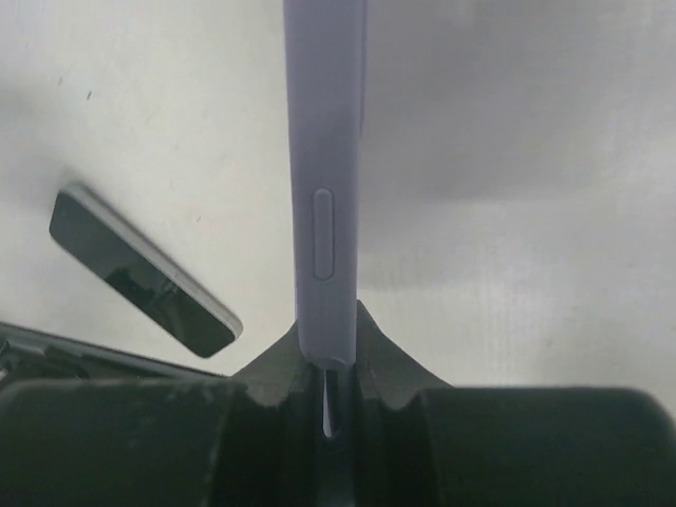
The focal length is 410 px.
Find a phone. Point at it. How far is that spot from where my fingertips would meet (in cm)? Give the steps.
Where the fingertips would meet: at (335, 307), depth: about 14.9 cm
Phone: at (86, 226), depth: about 27.0 cm
Forward = object depth - fingertip depth = 27.0 - 14.9 = 12.1 cm
Right of the fingertips: about -16.6 cm
Down from the fingertips: about -3.9 cm
Straight-line distance = sqrt(forward^2 + right^2 + down^2) = sqrt(12.1^2 + (-16.6)^2 + (-3.9)^2) = 20.9 cm
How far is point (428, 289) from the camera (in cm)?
19.9
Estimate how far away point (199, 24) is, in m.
0.16
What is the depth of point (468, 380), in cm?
22.5
